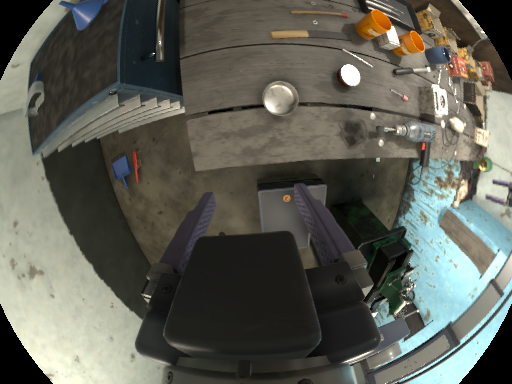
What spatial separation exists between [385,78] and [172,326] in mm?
652

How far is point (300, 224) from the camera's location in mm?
1199

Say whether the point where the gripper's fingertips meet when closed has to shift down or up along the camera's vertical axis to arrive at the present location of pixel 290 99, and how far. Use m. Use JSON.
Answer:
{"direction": "up", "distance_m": 0.241}

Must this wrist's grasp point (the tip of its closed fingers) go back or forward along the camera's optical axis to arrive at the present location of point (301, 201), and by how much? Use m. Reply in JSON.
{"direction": "back", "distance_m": 0.030}

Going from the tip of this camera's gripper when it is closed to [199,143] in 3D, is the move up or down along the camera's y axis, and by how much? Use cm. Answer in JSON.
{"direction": "up", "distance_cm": 13.5}

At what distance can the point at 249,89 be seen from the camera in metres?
0.371

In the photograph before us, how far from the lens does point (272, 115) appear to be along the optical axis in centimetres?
40.1

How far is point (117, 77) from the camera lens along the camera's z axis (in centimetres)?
19.5

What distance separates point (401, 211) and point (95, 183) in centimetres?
323.1

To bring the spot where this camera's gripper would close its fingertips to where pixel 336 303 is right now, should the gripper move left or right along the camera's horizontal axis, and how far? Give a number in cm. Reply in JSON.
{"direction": "right", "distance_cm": 2.8}

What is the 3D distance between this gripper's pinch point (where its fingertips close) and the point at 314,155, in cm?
34.0

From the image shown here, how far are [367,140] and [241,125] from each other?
381 millimetres

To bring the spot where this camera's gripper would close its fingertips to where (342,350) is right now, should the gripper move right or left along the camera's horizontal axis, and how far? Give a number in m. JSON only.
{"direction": "right", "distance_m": 0.026}

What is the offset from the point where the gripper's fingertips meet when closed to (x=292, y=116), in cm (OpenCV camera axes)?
(9.7, -20.0, 23.3)

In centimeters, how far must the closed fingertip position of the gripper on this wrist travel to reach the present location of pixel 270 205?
96.7

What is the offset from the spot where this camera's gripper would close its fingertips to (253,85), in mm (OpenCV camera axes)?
(-4, -272, 198)

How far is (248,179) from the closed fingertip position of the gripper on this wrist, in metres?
1.161

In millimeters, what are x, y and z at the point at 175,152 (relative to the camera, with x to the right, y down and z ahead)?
(-644, -316, 1216)

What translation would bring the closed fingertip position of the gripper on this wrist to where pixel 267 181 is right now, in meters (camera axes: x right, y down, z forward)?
(0.084, -0.079, 1.037)

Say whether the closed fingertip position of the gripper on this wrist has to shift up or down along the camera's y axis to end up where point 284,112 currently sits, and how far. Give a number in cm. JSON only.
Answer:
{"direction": "up", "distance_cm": 20.7}
